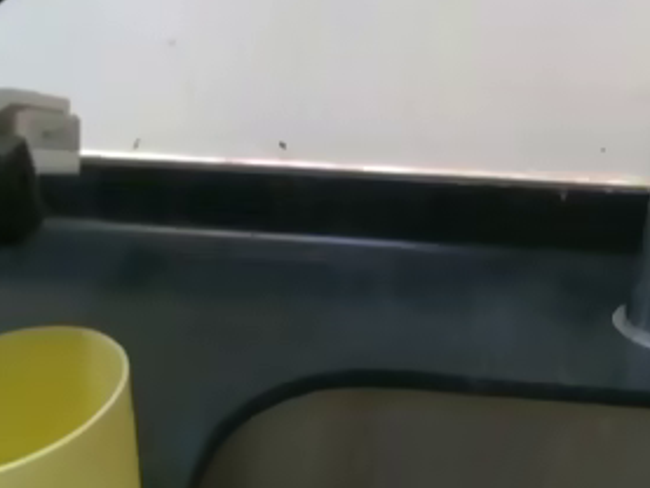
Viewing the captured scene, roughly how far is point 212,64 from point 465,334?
22.4 centimetres

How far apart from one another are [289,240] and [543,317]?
169 mm

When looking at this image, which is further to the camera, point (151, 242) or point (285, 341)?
point (151, 242)

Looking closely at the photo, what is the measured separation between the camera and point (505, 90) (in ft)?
1.502

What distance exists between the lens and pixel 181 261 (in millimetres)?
480

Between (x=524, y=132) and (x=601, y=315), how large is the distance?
4.73 inches

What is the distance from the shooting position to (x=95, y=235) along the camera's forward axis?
51.0 centimetres

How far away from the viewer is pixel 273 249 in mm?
491

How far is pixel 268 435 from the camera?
34.5cm

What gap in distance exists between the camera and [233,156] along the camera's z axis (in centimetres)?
50.1

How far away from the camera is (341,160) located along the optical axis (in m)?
0.492

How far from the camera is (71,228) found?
0.520 metres

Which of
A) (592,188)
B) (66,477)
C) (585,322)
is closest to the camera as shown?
(66,477)

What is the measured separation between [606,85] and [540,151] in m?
0.053

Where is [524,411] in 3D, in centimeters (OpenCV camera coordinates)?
(9.5, 7.9, 36.3)

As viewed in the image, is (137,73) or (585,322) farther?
(137,73)

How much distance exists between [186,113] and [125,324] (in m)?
0.148

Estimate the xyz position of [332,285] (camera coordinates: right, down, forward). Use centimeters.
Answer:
(0.4, 2.4, 45.3)

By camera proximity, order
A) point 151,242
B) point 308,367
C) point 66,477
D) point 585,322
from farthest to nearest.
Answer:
point 151,242
point 585,322
point 308,367
point 66,477

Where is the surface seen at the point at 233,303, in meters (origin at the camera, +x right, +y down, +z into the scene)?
(-0.052, 0.034, 0.436)

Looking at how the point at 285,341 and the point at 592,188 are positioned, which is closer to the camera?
the point at 285,341

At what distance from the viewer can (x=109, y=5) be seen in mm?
467

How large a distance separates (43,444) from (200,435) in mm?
88
